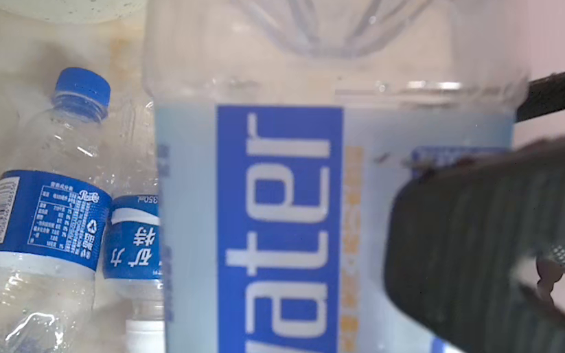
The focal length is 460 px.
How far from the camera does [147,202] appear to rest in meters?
0.276

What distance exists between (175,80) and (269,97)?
12mm

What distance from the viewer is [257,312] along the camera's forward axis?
5.9cm

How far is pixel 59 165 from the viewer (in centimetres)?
25.7

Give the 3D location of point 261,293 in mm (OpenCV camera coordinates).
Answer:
(-2, 14, 59)

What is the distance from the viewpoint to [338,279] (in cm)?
5.7

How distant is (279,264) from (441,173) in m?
0.022

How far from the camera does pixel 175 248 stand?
0.201 ft

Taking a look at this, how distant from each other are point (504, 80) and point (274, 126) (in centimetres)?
3.0

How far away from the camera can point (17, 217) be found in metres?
0.240

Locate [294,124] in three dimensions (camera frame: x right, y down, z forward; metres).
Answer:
(0.002, -0.006, 0.056)

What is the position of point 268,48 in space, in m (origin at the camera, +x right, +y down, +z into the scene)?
(-0.001, -0.014, 0.057)

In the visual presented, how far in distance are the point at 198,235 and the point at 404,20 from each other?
3.6cm

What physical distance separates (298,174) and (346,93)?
11mm

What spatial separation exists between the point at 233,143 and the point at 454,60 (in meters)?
0.029

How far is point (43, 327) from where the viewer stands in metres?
0.232

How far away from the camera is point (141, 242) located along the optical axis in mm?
270

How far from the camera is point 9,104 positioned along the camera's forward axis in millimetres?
295
